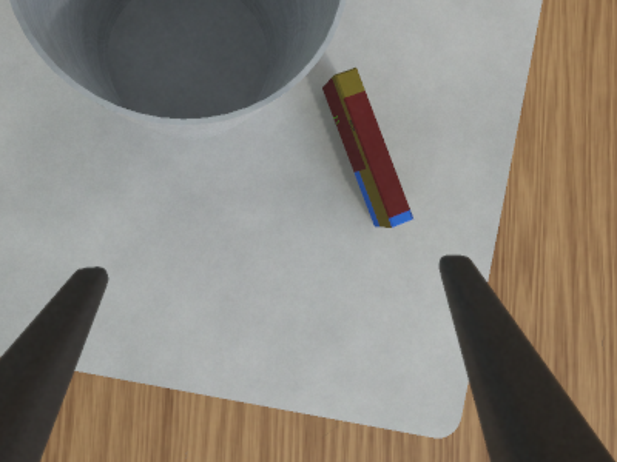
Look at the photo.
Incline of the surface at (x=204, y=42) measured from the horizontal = 0 degrees
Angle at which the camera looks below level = 81 degrees
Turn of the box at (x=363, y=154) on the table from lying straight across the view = 69 degrees
